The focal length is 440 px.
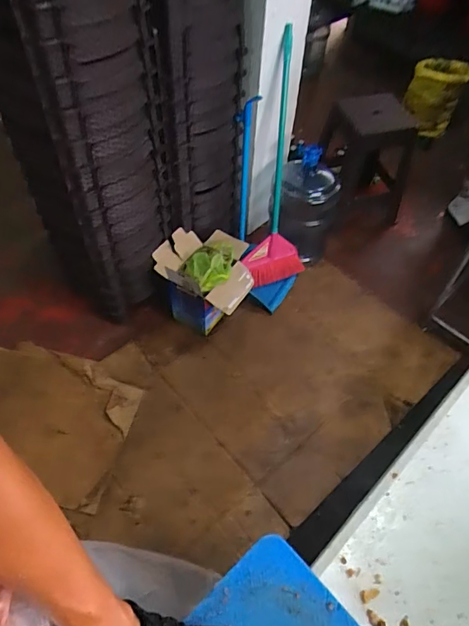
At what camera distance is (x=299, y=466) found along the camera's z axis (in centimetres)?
133.7

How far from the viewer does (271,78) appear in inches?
56.70

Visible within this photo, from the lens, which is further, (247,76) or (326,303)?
(326,303)

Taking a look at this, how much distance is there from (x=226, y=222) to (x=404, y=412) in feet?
3.091

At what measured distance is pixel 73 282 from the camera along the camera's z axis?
171.9 centimetres

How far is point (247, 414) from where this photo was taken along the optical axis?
1.438m

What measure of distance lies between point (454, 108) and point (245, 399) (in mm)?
1751

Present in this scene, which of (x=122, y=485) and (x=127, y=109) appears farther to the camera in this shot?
(x=122, y=485)

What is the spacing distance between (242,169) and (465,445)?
122.9cm

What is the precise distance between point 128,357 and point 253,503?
650mm

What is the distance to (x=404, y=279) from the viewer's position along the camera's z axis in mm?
1860

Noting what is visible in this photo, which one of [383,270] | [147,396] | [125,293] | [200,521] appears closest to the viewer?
[200,521]

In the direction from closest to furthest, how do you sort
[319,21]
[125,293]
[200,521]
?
1. [200,521]
2. [125,293]
3. [319,21]

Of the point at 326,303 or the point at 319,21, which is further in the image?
the point at 319,21

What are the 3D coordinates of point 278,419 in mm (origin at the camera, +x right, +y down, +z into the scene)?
(141, 342, 1420)

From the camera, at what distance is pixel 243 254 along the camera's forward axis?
62.76 inches

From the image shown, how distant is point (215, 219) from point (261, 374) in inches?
24.38

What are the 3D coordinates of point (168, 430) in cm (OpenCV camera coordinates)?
(-21.2, 37.6, 142.0)

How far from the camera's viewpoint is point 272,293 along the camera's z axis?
1.723 meters

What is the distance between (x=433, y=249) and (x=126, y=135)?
1369mm

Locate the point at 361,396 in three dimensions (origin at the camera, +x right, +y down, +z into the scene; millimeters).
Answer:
(427, 280, 1489)

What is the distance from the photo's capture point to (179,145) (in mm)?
1372

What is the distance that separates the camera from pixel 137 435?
4.616ft
